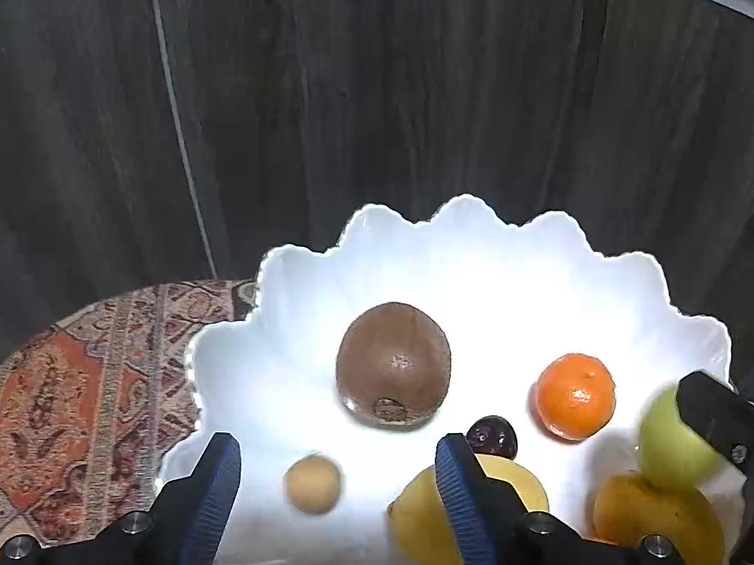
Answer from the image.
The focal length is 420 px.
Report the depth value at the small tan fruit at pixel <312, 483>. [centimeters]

17.6 centimeters

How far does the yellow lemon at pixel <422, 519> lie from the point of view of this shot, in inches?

5.5 inches

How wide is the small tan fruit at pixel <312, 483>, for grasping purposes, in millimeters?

26 millimeters

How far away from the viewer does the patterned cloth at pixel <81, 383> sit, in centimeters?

23.8 centimeters

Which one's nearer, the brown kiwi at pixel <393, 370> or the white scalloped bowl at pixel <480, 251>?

the brown kiwi

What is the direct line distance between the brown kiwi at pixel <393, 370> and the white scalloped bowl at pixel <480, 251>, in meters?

0.109 meters

